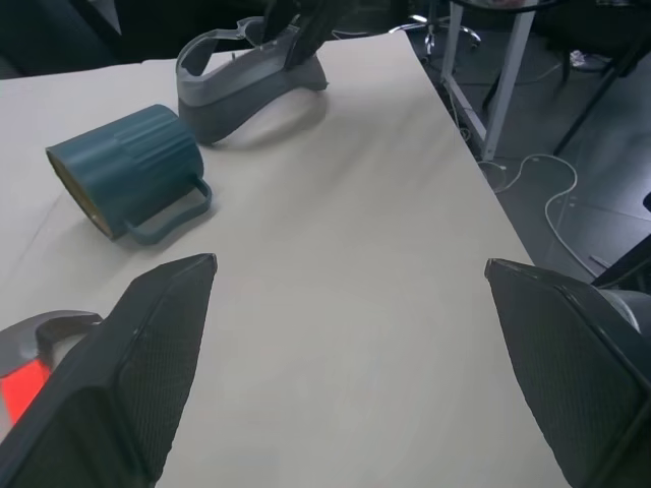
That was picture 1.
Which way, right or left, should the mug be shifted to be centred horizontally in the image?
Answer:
Right
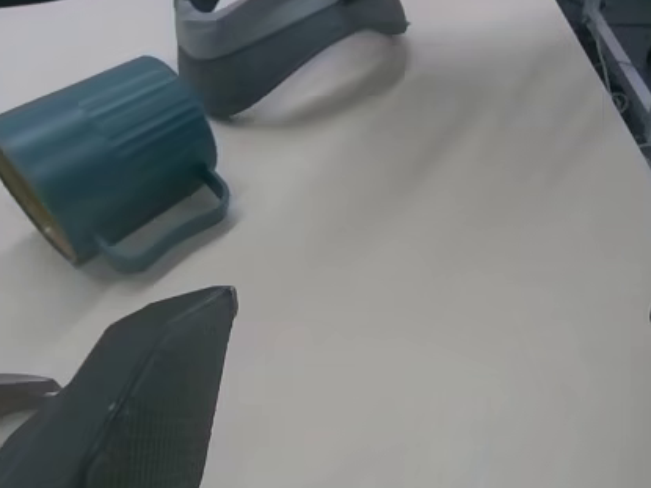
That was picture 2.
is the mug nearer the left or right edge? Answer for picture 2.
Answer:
Left
